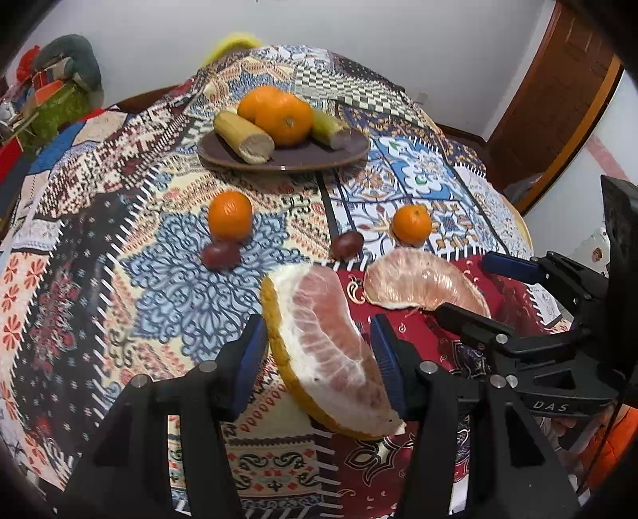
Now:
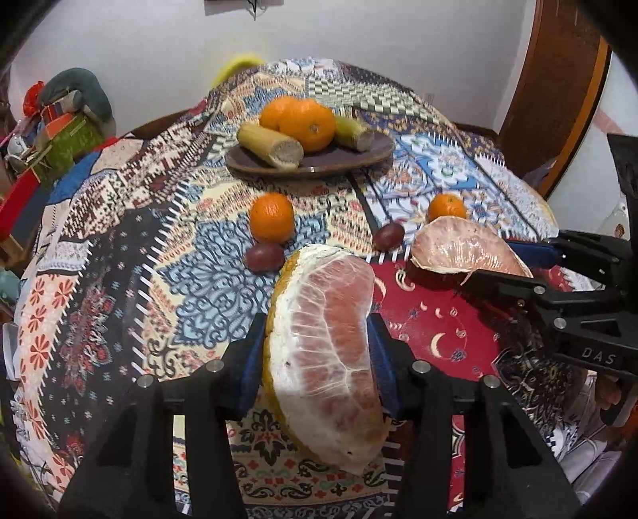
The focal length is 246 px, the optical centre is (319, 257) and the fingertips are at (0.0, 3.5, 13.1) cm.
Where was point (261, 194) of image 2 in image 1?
[227, 187]
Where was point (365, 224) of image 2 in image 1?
[325, 228]
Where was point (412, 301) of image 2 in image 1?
[360, 314]
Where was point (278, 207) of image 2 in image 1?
[236, 205]
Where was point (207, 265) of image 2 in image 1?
[166, 258]
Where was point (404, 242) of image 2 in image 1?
[362, 251]
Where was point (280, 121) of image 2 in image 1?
[257, 111]
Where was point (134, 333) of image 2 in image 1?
[97, 322]
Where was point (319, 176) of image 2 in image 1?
[287, 173]
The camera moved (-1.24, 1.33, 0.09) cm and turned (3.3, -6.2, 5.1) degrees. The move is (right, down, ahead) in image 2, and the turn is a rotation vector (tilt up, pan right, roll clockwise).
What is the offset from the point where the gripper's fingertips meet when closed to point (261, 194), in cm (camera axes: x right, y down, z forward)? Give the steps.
Same point in image 1: (227, 187)
Lens distortion: too large to triangulate
Depth ≈ 21.5 cm
Right of the camera ≈ -5.3 cm
Down from the camera ≈ -5.7 cm
From the fingertips = (right, down, depth) − fingertips = (-5.3, -5.7, 21.5) − (0.0, 3.5, 13.1) = (-5.3, -9.2, 8.4) cm
Between the fingers? no
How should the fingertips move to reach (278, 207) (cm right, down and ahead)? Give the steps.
Same point in image 1: (236, 205)
Lens distortion: small
Without the rotation = (236, 205) rotated by (-3.3, 6.2, -5.1) degrees = (262, 227)
Shift in y = 227 − 207 = 20 px
Pixels from centre = 227 − 257 = -30 px
Depth = (focal length × move down − pixels from centre × move ahead) ÷ shift = (246 × 1.33 − (-30) × 0.09) ÷ 20 = (327.18 − (-2.7)) ÷ 20 = 329.88 ÷ 20 = 16.5 cm
Right of the camera ≈ -2.9 cm
Down from the camera ≈ -3.4 cm
From the fingertips = (right, down, depth) − fingertips = (-2.9, -3.4, 16.5) − (0.0, 3.5, 13.1) = (-2.9, -6.9, 3.4) cm
Between the fingers? no
